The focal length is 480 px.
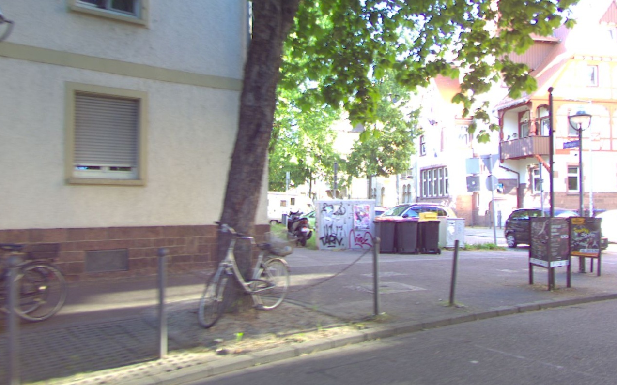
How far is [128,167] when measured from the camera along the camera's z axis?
31.2 ft

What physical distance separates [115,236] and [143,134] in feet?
6.48

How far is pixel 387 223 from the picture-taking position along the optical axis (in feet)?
49.2

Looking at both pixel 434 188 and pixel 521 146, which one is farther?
pixel 434 188

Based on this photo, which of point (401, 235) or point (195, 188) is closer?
point (195, 188)

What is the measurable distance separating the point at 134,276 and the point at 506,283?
22.5 feet

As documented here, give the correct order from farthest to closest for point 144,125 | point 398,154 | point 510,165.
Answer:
1. point 510,165
2. point 398,154
3. point 144,125

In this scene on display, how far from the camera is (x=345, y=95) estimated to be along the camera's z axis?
10193 millimetres

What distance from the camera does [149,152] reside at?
30.4 feet

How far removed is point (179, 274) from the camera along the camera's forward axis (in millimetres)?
9105

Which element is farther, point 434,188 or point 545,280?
point 434,188

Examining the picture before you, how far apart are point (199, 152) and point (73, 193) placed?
2.59 metres

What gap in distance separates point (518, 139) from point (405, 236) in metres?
25.1

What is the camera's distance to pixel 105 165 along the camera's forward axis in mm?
8907

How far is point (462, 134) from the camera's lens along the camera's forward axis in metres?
43.0

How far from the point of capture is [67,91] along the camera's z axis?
328 inches

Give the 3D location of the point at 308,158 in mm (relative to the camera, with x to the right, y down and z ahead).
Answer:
(-80, -2855, 42187)

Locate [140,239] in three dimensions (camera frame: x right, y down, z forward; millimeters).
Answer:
(-3228, 873, 9009)

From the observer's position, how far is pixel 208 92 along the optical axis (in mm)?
9974

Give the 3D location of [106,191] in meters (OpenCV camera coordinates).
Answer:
(-3.78, -0.02, 8.72)

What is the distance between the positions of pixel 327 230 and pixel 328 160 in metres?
27.5

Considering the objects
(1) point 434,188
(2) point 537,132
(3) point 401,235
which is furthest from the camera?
(1) point 434,188

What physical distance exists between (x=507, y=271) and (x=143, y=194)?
7.84 m
